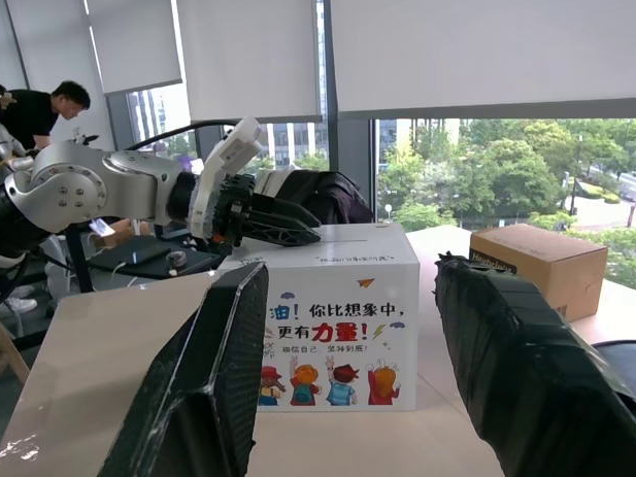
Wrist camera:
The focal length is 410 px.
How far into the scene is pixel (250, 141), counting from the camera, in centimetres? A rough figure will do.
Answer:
32
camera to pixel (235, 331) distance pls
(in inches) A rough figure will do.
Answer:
3
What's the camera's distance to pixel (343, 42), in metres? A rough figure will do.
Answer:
1.05
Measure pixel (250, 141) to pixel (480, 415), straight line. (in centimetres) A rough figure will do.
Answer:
28
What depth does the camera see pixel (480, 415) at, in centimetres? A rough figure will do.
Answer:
8
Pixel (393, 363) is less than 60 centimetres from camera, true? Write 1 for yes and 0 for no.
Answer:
1
